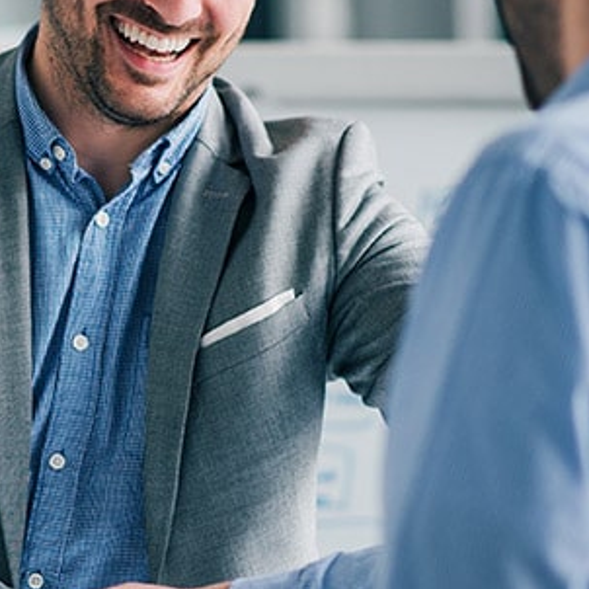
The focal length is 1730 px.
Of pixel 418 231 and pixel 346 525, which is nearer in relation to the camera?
pixel 418 231

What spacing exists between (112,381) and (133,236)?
0.14 m

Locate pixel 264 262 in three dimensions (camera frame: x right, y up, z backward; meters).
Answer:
(-0.03, 0.03, -1.61)

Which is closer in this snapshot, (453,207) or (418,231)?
(453,207)

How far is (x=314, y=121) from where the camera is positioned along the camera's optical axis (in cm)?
174

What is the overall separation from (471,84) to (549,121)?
1.78 m

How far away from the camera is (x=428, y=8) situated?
4362 millimetres

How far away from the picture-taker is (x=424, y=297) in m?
0.92

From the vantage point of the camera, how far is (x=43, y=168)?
64.6 inches

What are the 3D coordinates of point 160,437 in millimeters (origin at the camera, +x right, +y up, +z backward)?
(-118, -126, -1541)

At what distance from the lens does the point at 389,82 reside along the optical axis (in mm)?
2629

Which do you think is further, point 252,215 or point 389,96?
point 389,96

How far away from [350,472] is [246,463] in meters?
0.95

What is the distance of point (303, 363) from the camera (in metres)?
1.60

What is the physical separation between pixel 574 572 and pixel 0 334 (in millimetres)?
826

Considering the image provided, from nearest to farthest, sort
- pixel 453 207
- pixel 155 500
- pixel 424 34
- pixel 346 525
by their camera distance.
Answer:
pixel 453 207 < pixel 155 500 < pixel 346 525 < pixel 424 34

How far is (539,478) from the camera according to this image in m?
0.83

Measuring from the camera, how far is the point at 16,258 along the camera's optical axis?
159 cm

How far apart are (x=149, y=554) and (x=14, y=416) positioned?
17 cm

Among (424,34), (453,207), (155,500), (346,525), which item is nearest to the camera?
(453,207)

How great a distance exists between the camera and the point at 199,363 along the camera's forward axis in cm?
158

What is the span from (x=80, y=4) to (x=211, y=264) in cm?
28

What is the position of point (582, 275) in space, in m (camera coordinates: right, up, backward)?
(0.14, 0.01, -0.84)
